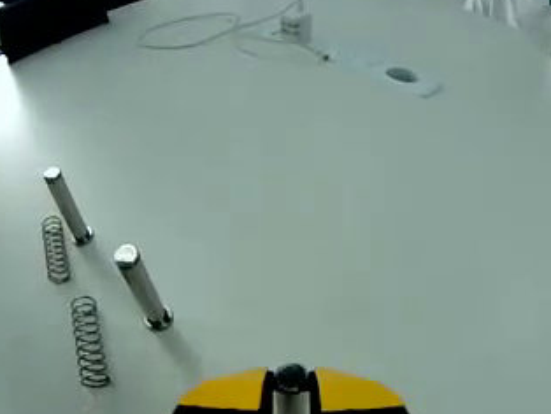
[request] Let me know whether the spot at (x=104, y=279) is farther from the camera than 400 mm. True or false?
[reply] false
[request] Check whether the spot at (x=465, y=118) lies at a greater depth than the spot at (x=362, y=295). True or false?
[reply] true
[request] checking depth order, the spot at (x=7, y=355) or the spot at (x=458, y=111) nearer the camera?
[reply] the spot at (x=7, y=355)
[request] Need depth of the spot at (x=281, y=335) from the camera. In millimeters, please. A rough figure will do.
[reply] 184 mm
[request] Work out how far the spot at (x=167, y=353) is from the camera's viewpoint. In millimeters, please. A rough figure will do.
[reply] 176 mm
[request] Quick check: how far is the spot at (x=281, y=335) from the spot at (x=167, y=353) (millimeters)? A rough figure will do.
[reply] 61 mm
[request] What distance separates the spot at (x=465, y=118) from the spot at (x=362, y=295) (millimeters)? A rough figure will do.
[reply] 252 mm
